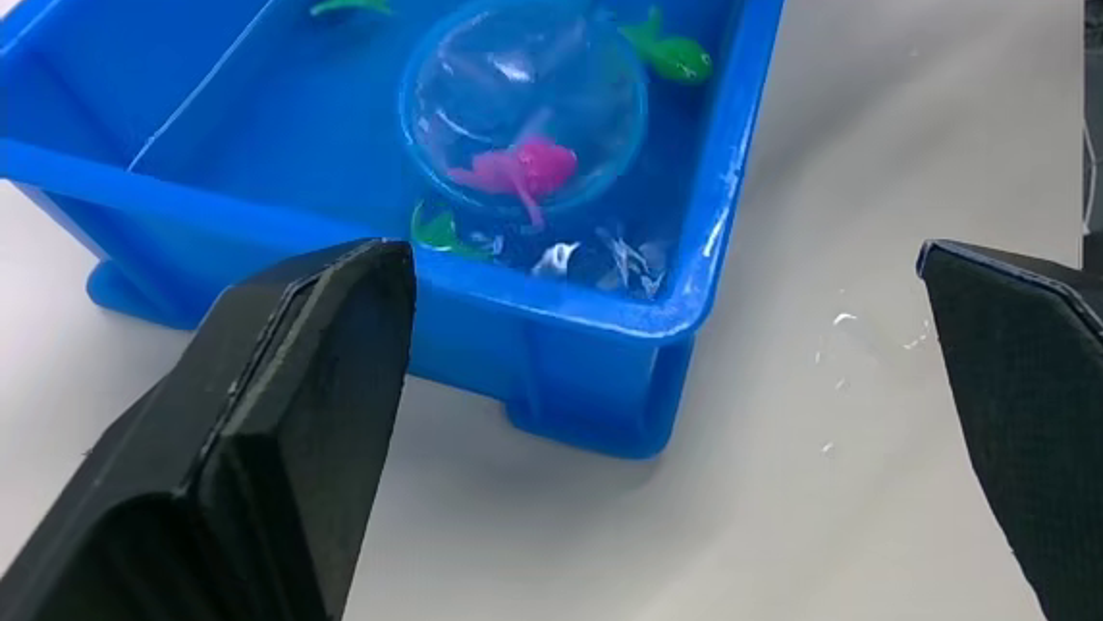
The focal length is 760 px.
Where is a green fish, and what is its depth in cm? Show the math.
Position in the image: (679, 58)
Edges: (642, 23), (701, 82)
Size in the image = sqrt((701 - 642)**2 + (82 - 23)**2) = 83 px
Physical size ~ 3.1 cm
Distance = focal length * physical size / size in the image = 760 * 3.1 / 83 = 28.4 cm
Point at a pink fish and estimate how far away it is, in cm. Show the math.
Position in the image: (529, 172)
Edges: (498, 193), (532, 135)
Size in the image = sqrt((532 - 498)**2 + (193 - 135)**2) = 67 px
Physical size ~ 2.0 cm
Distance = focal length * physical size / size in the image = 760 * 2.0 / 67 = 22.7 cm
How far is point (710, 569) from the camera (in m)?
0.203
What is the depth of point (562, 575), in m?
0.200
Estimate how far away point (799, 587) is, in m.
0.200
